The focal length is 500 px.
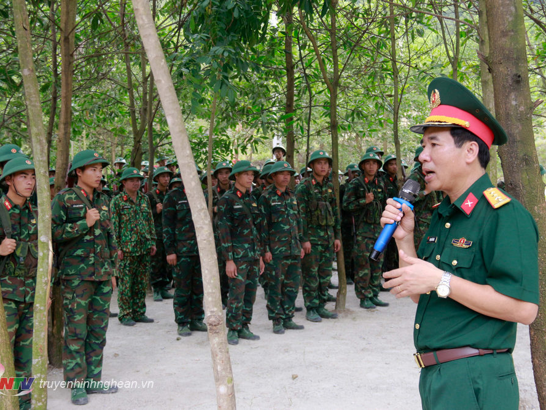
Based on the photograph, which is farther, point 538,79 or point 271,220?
point 538,79

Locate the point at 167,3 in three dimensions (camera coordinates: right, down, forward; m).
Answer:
(-1.61, -3.05, 7.61)

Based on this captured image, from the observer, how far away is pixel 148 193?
8.75 m

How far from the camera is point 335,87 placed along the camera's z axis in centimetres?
679

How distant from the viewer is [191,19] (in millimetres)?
4583

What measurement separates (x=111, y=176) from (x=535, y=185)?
29.6 ft

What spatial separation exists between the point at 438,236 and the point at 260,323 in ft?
16.9

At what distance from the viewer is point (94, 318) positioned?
4.62m

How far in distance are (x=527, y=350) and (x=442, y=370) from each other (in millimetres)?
4023

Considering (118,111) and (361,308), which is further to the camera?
(118,111)

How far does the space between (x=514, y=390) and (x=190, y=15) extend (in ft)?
16.3

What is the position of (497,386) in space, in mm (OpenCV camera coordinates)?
(825, 667, 1828)

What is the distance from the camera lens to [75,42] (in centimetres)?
771

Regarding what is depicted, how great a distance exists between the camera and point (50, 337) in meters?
5.05

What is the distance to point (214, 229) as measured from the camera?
7.94 m

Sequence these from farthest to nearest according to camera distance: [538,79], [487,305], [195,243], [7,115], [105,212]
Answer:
[538,79] → [7,115] → [195,243] → [105,212] → [487,305]

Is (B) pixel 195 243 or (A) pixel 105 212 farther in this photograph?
(B) pixel 195 243

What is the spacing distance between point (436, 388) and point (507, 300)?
459mm

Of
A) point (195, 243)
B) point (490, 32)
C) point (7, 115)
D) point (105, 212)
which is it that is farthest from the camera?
point (7, 115)

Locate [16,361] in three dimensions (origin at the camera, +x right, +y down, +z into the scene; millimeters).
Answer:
(-2062, 1256, 4037)

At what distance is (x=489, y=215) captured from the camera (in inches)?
74.8

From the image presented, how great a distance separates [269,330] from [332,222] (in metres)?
1.79

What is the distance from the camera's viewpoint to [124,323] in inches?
272
